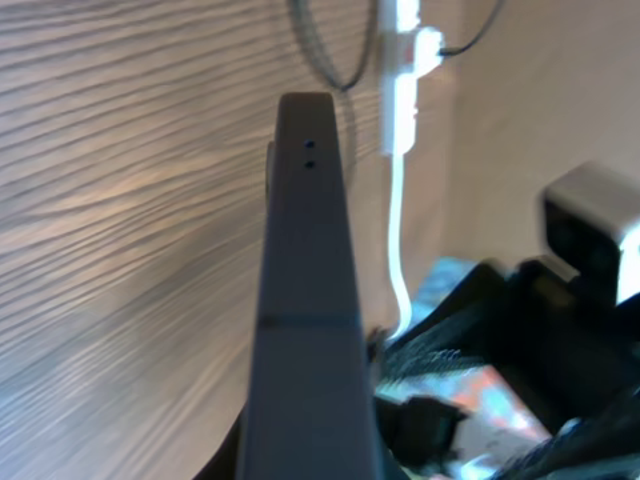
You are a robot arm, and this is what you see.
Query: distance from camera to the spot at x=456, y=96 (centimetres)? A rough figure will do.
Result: The spot at x=456, y=96 sits about 87 centimetres away.
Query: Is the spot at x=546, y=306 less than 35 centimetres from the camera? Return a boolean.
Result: true
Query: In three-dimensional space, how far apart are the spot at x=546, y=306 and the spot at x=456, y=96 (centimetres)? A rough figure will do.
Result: Straight line: 75 centimetres.
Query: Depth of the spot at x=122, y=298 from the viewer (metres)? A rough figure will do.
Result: Maybe 0.26 metres.
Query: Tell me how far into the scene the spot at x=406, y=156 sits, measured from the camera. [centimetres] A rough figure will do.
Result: Approximately 66 centimetres.
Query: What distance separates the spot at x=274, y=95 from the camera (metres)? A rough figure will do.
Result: Estimated at 0.35 metres.
